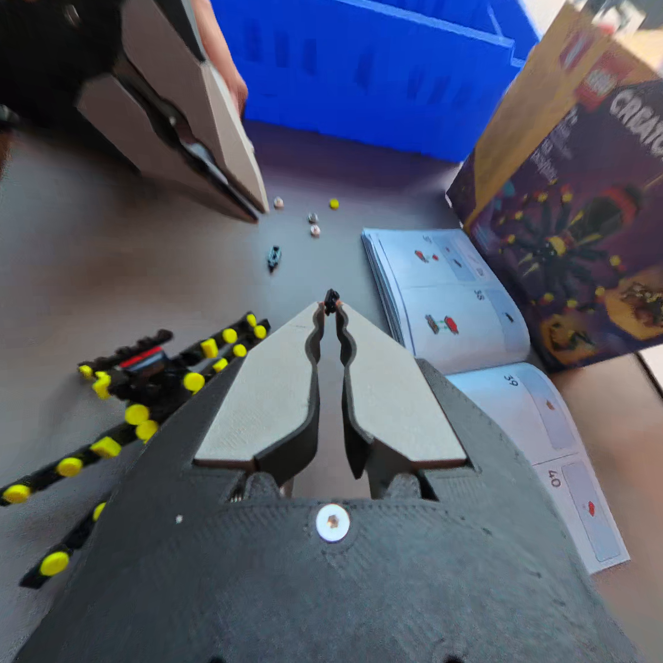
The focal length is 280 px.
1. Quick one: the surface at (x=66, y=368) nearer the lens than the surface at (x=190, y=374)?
no
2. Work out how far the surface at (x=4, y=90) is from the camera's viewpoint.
around 20.0 cm
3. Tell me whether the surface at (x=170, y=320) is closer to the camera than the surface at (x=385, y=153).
yes
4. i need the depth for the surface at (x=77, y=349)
around 17.0 cm
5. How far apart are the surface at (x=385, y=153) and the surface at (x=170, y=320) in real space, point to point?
around 27.4 cm
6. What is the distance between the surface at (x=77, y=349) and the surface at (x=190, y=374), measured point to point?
around 9.9 cm
